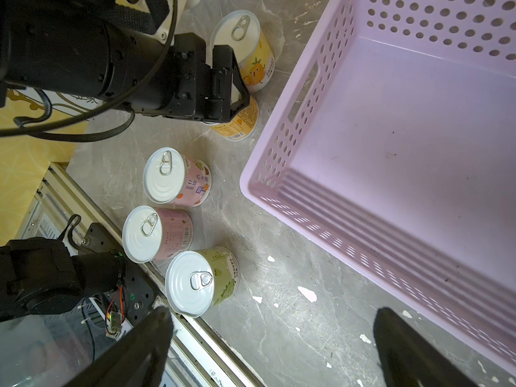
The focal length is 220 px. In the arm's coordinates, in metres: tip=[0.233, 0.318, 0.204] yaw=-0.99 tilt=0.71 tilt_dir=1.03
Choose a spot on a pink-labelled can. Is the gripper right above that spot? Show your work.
Pink-labelled can: pixel (186, 180)
Spot straight below the gripper: (322, 263)
Offset right in the picture ≈ -0.171 m
Offset up in the picture ≈ 0.099 m
Picture right, in the arm's axes = (cos(yaw), sin(yaw)) = (cos(-0.99), sin(-0.99)) = (0.549, -0.836)
Picture up, in the arm's axes = (-sin(yaw), cos(yaw)) = (0.836, 0.549)
Move = offset right · picture right + offset up · picture up = -0.171 · (0.549, -0.836) + 0.099 · (0.836, 0.549) = (-0.011, 0.197) m
Target = tip + move = (0.233, 0.318) + (-0.011, 0.197) = (0.222, 0.515) m
Distance to move = √((-0.011)² + 0.197²) = 0.197 m
Lined up (within 0.02 m)? 0.197 ≥ 0.02, so no
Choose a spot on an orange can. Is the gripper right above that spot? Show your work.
Orange can: pixel (243, 124)
Spot straight below the gripper: (322, 263)
Offset right in the picture ≈ -0.101 m
Offset up in the picture ≈ 0.176 m
Picture right, in the arm's axes = (cos(yaw), sin(yaw)) = (cos(-0.99), sin(-0.99)) = (0.549, -0.836)
Picture up, in the arm's axes = (-sin(yaw), cos(yaw)) = (0.836, 0.549)
Move = offset right · picture right + offset up · picture up = -0.101 · (0.549, -0.836) + 0.176 · (0.836, 0.549) = (0.092, 0.181) m
Target = tip + move = (0.233, 0.318) + (0.092, 0.181) = (0.325, 0.499) m
Distance to move = √(0.092² + 0.181²) = 0.203 m
Lined up (within 0.02 m)? 0.203 ≥ 0.02, so no
